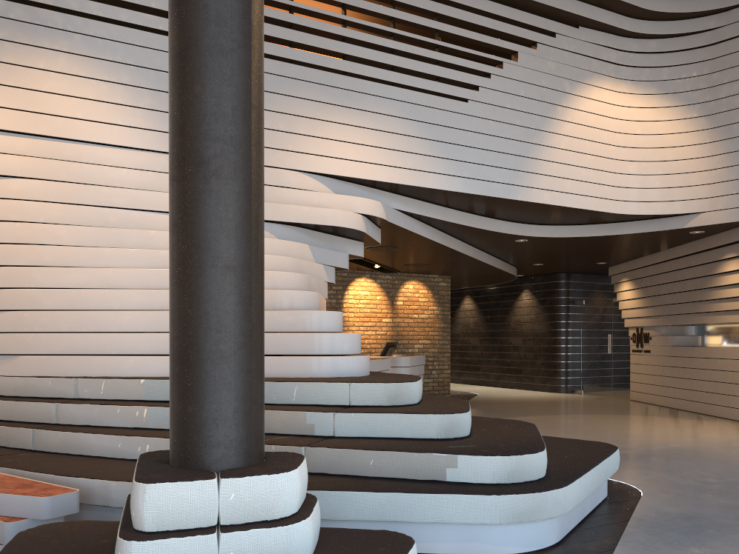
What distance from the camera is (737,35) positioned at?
8717mm

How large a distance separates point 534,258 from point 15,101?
30.1 ft

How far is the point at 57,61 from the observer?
5598 millimetres

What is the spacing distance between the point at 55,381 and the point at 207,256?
3.29 metres

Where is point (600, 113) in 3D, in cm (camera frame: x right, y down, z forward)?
(301, -211, 886)

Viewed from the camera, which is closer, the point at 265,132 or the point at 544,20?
the point at 265,132

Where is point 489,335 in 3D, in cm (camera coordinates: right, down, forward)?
(305, 150, 1659)

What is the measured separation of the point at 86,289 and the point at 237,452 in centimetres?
342

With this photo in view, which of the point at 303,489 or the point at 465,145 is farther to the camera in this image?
the point at 465,145

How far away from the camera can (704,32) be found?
8.98 meters

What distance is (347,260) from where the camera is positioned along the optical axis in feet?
23.8

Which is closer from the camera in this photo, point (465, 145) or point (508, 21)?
point (465, 145)

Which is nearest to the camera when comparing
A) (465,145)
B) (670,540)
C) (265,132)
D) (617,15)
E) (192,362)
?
(192,362)

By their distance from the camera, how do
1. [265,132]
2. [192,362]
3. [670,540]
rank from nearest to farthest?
1. [192,362]
2. [670,540]
3. [265,132]

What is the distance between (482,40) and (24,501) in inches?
269

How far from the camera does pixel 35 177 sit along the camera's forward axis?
17.8 feet

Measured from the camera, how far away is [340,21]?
280 inches

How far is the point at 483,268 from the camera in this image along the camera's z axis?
40.3ft

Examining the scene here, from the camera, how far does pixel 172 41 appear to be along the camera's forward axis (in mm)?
2622

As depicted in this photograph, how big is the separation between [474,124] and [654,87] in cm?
306

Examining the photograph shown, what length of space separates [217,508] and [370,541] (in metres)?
0.75

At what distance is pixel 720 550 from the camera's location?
11.8 feet

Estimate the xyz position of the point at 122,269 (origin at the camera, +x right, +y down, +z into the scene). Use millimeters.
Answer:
(-2046, -62, 5423)
